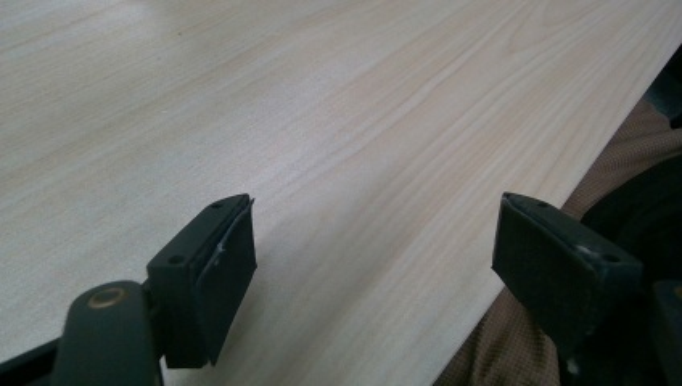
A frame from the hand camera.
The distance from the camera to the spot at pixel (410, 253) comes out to 14 cm.
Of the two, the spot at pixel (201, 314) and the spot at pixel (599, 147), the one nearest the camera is the spot at pixel (201, 314).
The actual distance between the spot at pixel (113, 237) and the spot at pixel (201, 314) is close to 7 cm.
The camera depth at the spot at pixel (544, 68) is 19 cm.
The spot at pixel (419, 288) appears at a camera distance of 13 cm.
